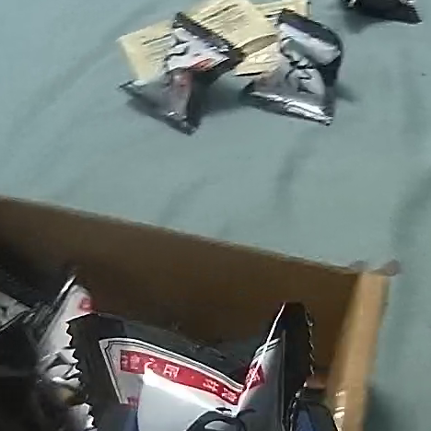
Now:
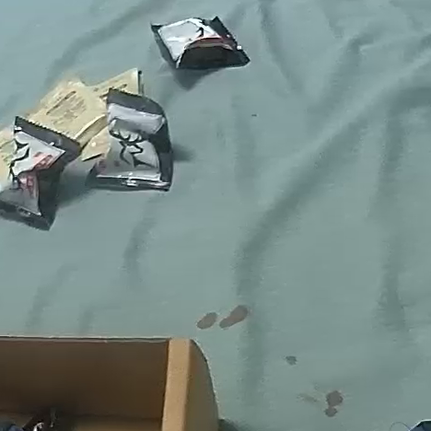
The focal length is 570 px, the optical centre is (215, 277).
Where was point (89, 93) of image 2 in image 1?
[252, 10]
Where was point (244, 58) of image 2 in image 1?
[416, 17]
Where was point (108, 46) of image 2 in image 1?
out of view
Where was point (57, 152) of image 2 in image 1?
[218, 57]
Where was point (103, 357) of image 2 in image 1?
[270, 278]
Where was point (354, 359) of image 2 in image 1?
out of view
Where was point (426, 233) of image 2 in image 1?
out of view
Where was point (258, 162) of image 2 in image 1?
[423, 121]
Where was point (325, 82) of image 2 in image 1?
out of view
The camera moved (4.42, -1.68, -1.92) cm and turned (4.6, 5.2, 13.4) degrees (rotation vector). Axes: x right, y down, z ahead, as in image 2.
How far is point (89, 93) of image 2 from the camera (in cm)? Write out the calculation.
In image 1: (252, 10)
Lens distortion: too large to triangulate
Estimated depth ≈ 39.3 cm
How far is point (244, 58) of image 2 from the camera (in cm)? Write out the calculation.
In image 1: (416, 17)
Lens distortion: too large to triangulate
Estimated depth ≈ 40.2 cm
